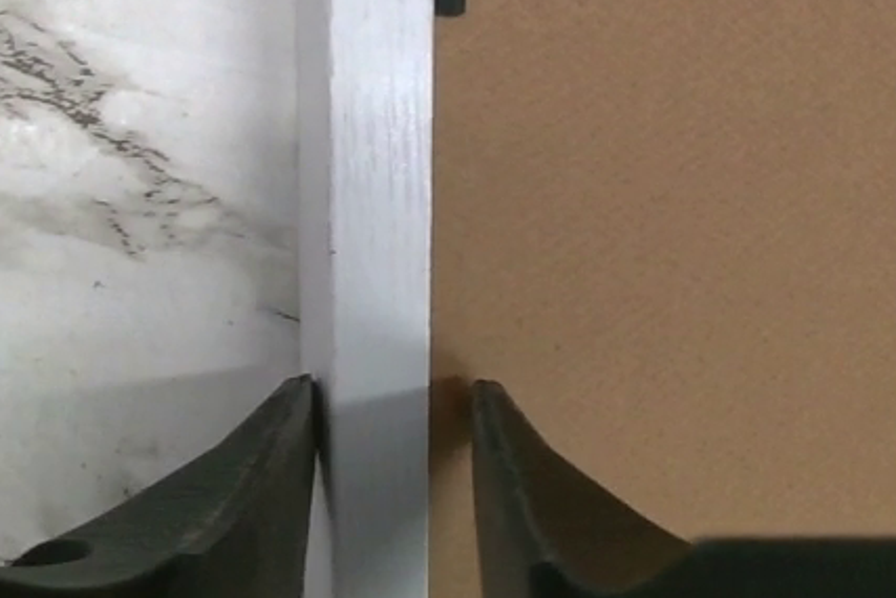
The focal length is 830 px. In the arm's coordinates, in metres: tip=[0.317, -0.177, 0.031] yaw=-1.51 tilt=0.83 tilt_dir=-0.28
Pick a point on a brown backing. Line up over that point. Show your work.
Brown backing: at (766, 202)
Going straight down, the gripper lands at: (393, 399)
Error right in the image ≈ 0.081 m
Error up in the image ≈ 0.035 m
Image right, in the arm's axes = (cos(yaw), sin(yaw)) = (cos(-1.51), sin(-1.51)) = (0.061, -0.998)
Image up, in the arm's axes = (-sin(yaw), cos(yaw)) = (0.998, 0.061)
Move = error right * image right + error up * image up = 0.081 * (0.061, -0.998) + 0.035 * (0.998, 0.061) = (0.040, -0.079) m
Target = tip + move = (0.317, -0.177) + (0.040, -0.079) = (0.357, -0.256) m
Distance to move = sqrt(0.040^2 + (-0.079)^2) = 0.089 m
Lined up to begin with (within 0.02 m)? 0.089 >= 0.02, so no
